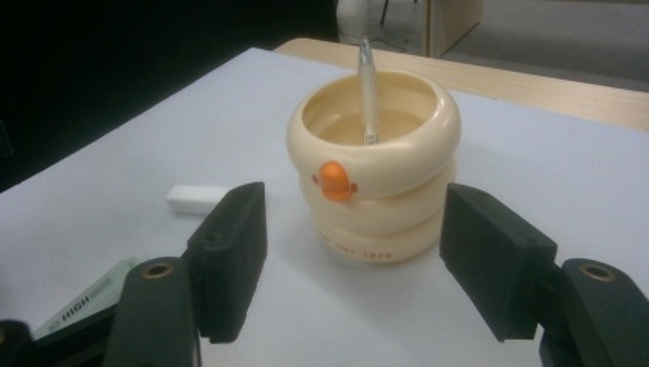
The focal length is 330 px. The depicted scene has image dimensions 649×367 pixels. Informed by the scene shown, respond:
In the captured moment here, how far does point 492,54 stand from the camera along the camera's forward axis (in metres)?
1.723

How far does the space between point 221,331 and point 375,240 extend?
0.147m

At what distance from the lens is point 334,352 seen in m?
0.196

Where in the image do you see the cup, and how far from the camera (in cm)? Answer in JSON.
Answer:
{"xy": [375, 164], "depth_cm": 16.4}

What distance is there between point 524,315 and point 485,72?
0.414 m

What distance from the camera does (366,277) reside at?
22.6 cm

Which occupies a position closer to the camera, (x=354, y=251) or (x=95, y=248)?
(x=354, y=251)

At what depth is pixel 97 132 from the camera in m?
0.487

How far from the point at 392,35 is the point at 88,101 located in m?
1.985

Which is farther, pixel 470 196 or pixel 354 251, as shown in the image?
pixel 354 251

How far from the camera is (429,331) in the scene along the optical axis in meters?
0.194

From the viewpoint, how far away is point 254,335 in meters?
0.212

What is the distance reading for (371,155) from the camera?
16.4 cm

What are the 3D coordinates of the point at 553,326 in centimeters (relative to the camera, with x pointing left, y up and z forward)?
(-4.5, -2.8, 6.5)

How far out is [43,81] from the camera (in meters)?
0.436

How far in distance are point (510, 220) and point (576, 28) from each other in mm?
2274

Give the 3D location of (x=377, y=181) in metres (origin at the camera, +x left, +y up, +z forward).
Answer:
(-0.027, 0.001, 0.169)

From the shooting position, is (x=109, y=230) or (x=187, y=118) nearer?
(x=109, y=230)
